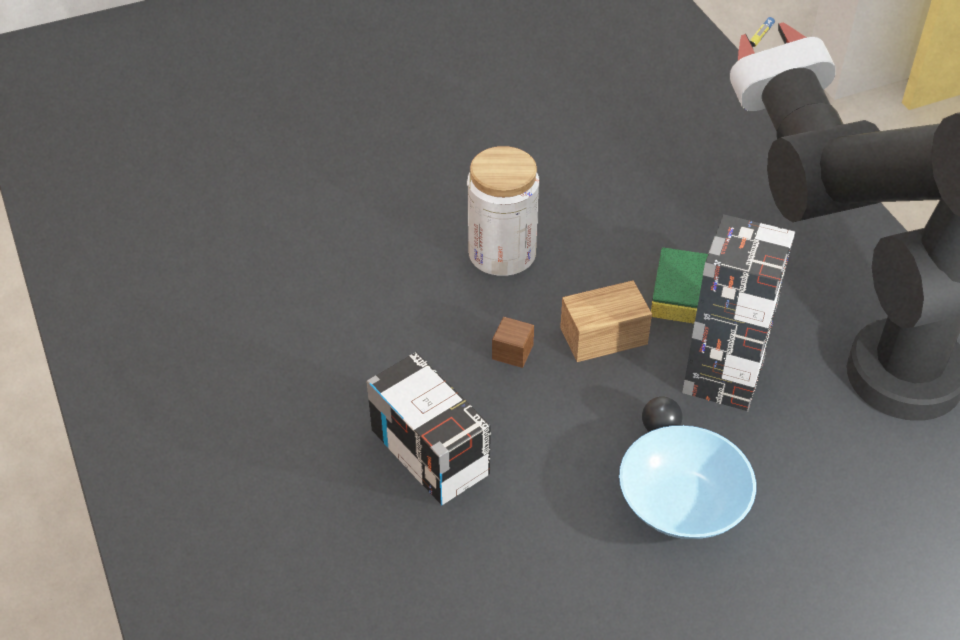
<question>Who is nearer to the camera, the block located at column 605, row 321 or point column 911, row 110? Return JSON.</question>
<answer>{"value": "block located at column 605, row 321"}</answer>
<question>Estimate depth: point column 651, row 478. (Unit: m) Return JSON.</question>
<answer>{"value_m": 1.37}</answer>
<question>What's the 3D distance the bowl located at column 687, row 482 to the box located at column 736, row 310, in m? Return JSON.</question>
<answer>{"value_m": 0.19}</answer>
<question>Straight-line distance, the block located at column 605, row 321 to point column 911, row 110, in m? Return JSON.</question>
<answer>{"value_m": 2.06}</answer>
<question>distance the cube located at column 512, row 342 and point column 99, row 481
(Unit: m) Return JSON.</question>
<answer>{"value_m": 0.46}</answer>
<question>distance camera the bowl located at column 687, row 482
(Unit: m) Return JSON.</question>
<answer>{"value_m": 1.37}</answer>
<question>What's the length of the vector from point column 925, row 150 to point column 863, row 339, in m? Return JSON.</question>
<answer>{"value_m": 0.27}</answer>
